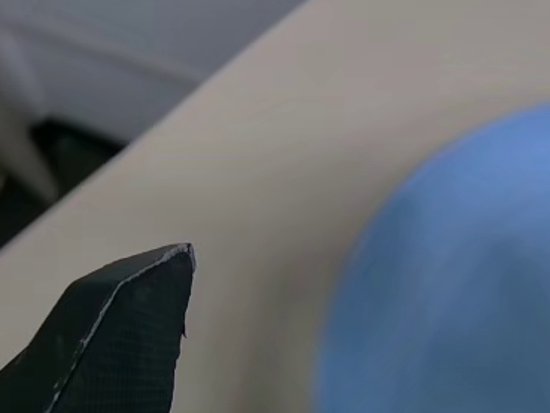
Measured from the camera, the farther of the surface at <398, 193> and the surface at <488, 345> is the surface at <398, 193>.
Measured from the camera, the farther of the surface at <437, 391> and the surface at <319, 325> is the surface at <319, 325>.
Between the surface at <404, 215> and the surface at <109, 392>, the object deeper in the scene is the surface at <404, 215>.
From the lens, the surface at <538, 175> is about 0.178m away.
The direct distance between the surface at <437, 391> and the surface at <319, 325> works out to 0.038m.
